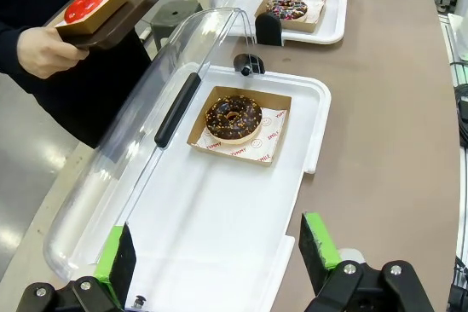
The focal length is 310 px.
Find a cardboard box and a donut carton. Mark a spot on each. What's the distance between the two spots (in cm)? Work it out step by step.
Cardboard box: at (272, 101), depth ≈ 51.4 cm
Donut carton: at (261, 149), depth ≈ 48.0 cm
Offset across the image ≈ 8.3 cm
Depth offset = 51.4 − 48.0 = 3.4 cm
Straight-line distance = √(offset across the image² + depth offset²) = √(8.3² + 3.4²) = 9.0 cm
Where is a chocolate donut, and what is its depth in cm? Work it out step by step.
Position in the image: (234, 117)
Opposite edges: (205, 119), (261, 119)
Span in the image = 261 − 205 = 56 px
Real span ≈ 9.0 cm
Distance from the camera = focal length × real span / span in the image = 310 × 9.0 / 56 = 49.8 cm
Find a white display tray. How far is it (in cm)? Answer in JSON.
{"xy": [207, 215], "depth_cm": 44.1}
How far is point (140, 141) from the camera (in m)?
0.325
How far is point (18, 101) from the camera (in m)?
2.314
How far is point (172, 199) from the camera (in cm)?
46.7
